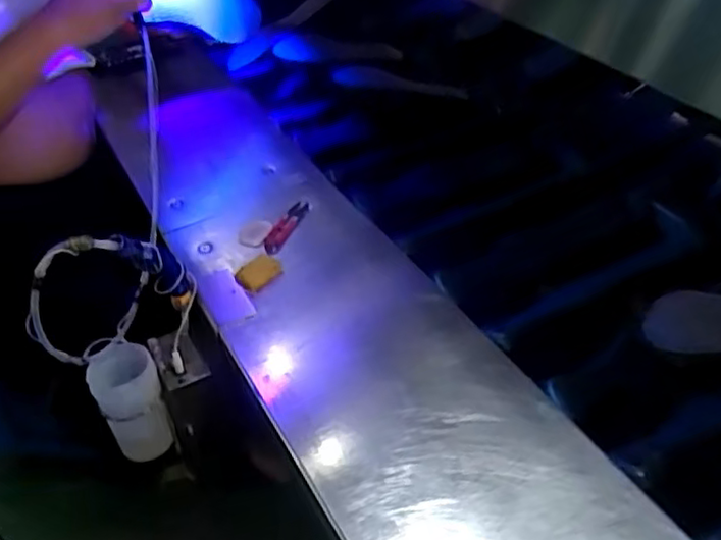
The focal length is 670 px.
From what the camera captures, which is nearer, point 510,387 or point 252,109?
point 510,387

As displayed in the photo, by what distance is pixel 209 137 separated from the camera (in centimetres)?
100.7

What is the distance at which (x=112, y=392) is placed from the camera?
72.0 cm

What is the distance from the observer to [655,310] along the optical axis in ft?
2.158

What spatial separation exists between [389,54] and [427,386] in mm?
770

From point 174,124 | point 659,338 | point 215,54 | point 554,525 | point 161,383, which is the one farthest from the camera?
point 215,54

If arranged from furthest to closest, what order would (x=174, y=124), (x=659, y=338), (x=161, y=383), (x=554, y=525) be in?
(x=174, y=124), (x=161, y=383), (x=659, y=338), (x=554, y=525)

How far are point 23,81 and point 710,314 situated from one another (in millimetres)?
782

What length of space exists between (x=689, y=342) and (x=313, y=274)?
397 mm

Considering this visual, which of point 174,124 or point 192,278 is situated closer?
point 192,278

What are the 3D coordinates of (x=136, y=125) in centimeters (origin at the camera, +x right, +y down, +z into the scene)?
(-35.4, -22.7, 102.7)

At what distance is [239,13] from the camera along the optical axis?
41.28 inches

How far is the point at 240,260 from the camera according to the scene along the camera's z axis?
812 mm

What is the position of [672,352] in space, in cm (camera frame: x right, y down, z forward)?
(27.8, 7.3, 61.2)

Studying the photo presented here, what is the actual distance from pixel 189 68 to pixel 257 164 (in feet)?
1.461

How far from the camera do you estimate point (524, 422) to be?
631mm

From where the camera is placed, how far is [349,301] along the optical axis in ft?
2.474

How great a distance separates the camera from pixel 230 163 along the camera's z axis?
3.279ft

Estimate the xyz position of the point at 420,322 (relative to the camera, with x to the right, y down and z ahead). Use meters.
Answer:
(0.065, 0.057, 0.732)

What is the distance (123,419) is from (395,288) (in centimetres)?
33.8

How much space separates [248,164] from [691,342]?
0.635 m

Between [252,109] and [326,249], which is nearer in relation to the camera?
[326,249]

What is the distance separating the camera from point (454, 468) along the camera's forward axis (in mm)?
595
